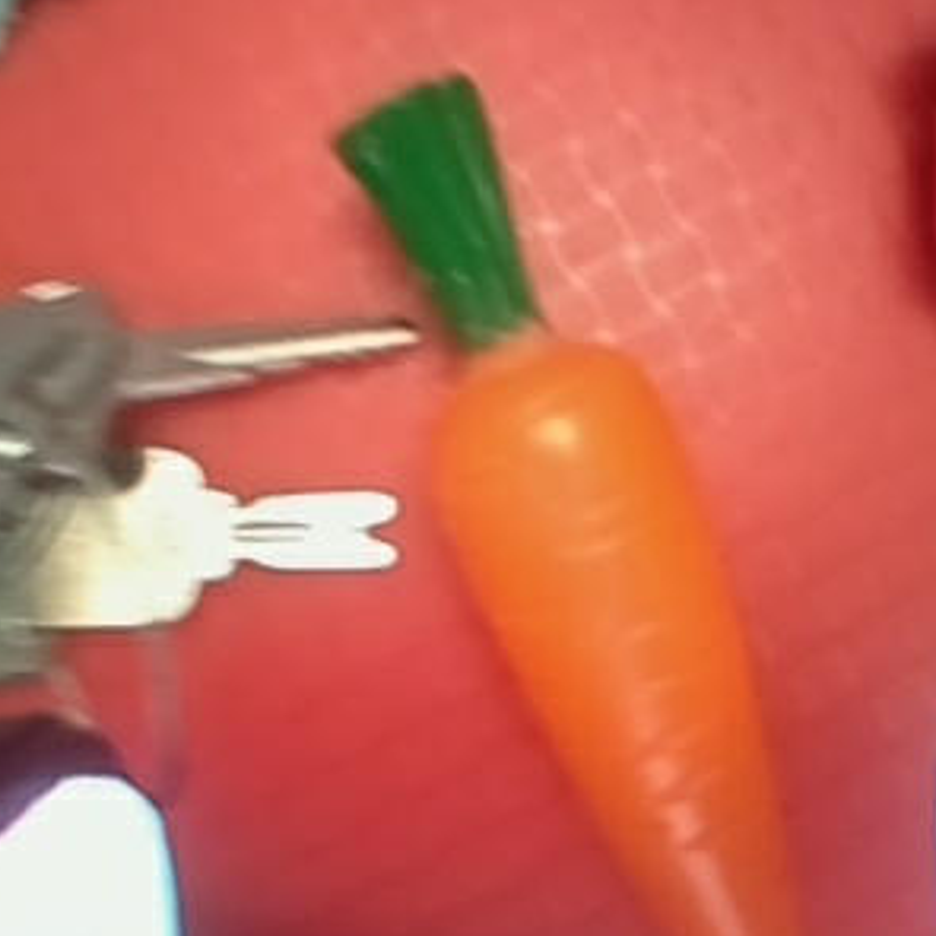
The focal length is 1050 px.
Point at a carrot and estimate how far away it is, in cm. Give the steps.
Pixel: (617, 632)
Opposite edges: (492, 634), (716, 545)
Apparent size = sqrt((716 - 492)**2 + (634 - 545)**2) = 241 px
Actual size ~ 2.7 cm
Depth = focal length * actual size / apparent size = 1050 * 2.7 / 241 = 11.8 cm
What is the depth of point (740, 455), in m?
0.14
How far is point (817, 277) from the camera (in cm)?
13.9
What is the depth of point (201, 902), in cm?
12.9
